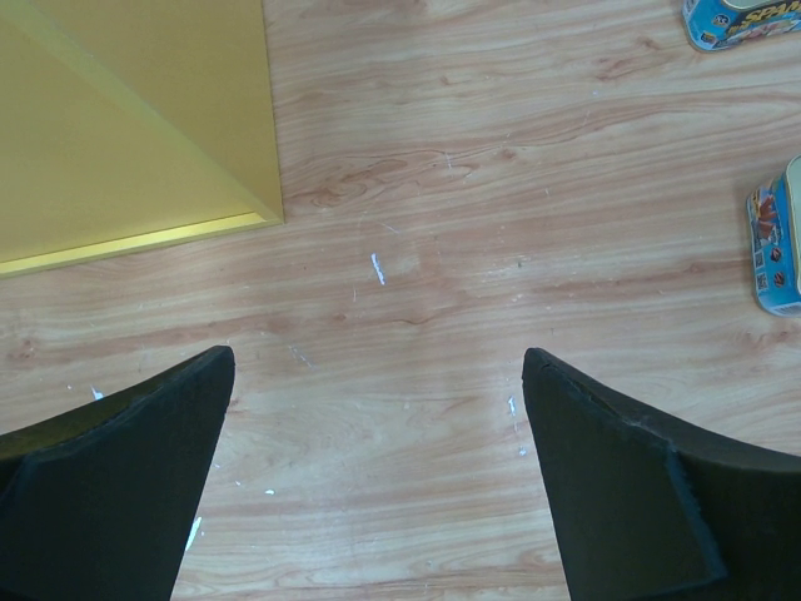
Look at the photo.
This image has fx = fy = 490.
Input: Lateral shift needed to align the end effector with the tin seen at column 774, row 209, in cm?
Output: 25.2 cm to the right
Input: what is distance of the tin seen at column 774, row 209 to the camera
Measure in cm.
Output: 31.3 cm
